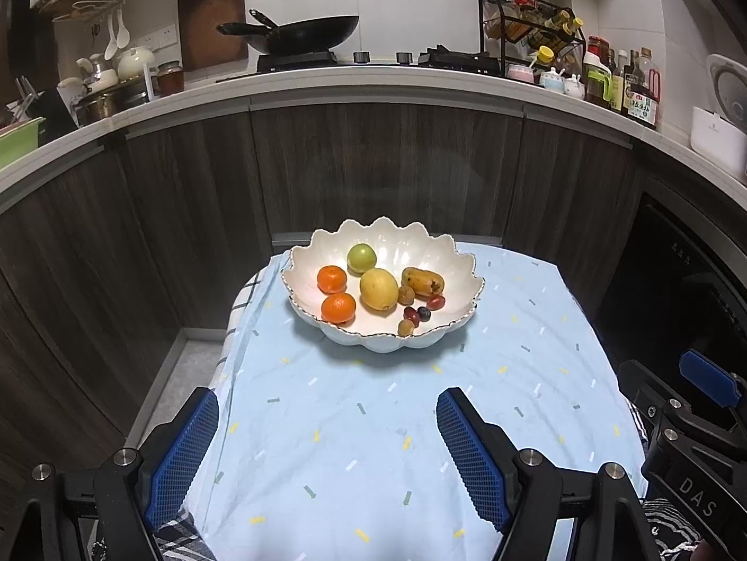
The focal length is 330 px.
A gripper closing on the tan round fruit at (x=379, y=289) needs an opening of about 5.3 cm.
Of the white scalloped bowl and the light blue patterned cloth, the one with the larger depth is the white scalloped bowl.
